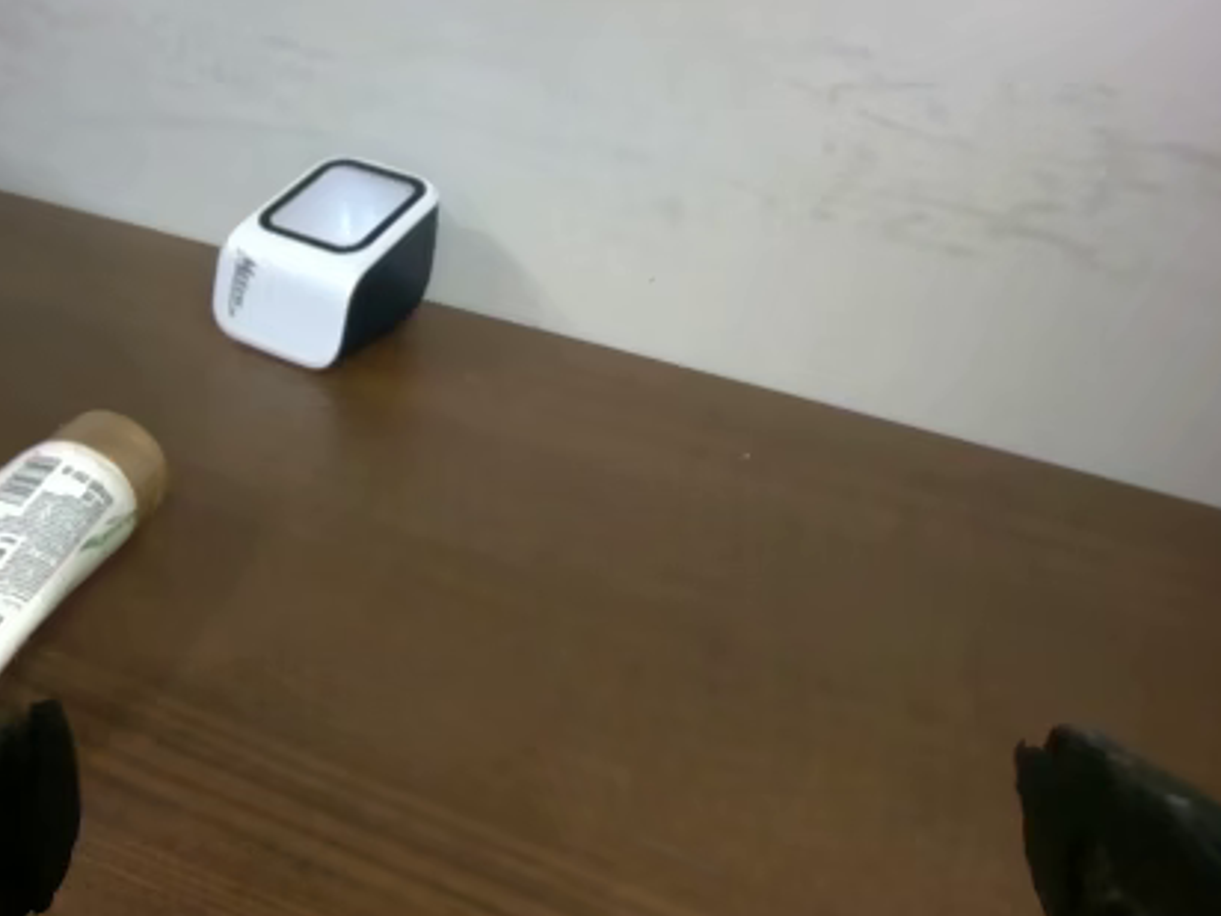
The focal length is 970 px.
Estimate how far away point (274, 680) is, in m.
0.338
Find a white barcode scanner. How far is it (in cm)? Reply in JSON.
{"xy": [321, 280], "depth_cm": 52.5}
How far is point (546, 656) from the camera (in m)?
0.372
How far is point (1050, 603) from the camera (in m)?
0.463
